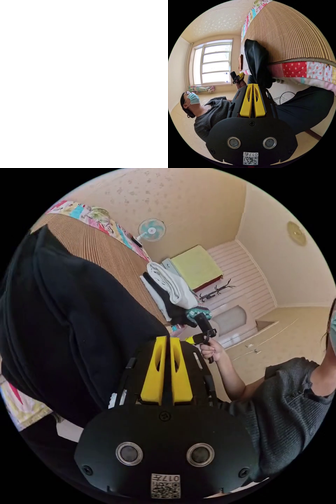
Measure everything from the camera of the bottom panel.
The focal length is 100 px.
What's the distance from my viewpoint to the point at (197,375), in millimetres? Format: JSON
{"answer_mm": 76}
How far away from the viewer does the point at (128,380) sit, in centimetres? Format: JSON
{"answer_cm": 7.1}
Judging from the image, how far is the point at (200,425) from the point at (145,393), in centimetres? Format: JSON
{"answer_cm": 4.1}
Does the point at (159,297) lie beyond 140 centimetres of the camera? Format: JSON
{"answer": false}
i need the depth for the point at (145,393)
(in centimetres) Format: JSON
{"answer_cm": 6.2}
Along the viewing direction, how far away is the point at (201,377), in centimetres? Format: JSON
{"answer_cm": 7.5}
